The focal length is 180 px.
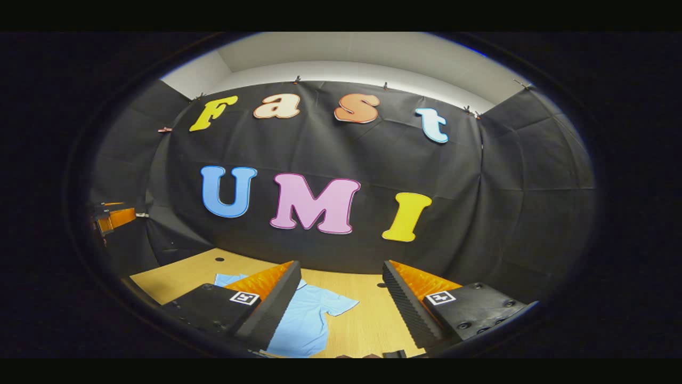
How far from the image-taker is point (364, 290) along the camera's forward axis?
562 mm

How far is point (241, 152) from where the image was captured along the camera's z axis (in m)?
0.67

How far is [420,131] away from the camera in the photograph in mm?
652

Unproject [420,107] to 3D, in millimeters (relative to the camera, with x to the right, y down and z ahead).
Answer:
(380, -485, 653)

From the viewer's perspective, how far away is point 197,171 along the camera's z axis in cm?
60.4

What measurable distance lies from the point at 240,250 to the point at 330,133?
74.5 cm

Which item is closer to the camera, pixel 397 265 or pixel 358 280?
pixel 397 265

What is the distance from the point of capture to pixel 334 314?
396mm

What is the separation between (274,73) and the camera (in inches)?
30.35

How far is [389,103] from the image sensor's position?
2.127 ft

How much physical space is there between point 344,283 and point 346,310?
0.18 m

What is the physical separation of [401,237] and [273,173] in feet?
2.04

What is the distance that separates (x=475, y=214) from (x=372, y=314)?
701mm

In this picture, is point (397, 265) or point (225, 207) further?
point (225, 207)

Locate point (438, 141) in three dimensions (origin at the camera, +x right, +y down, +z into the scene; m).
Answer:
(0.445, -0.284, 0.653)

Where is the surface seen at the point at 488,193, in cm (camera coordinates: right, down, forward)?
(74.0, -1.4, 62.5)

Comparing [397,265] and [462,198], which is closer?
[397,265]

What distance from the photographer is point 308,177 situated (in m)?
0.66

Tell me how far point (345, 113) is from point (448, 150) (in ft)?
1.67

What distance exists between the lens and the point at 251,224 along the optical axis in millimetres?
678

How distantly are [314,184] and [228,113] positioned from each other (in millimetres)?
649
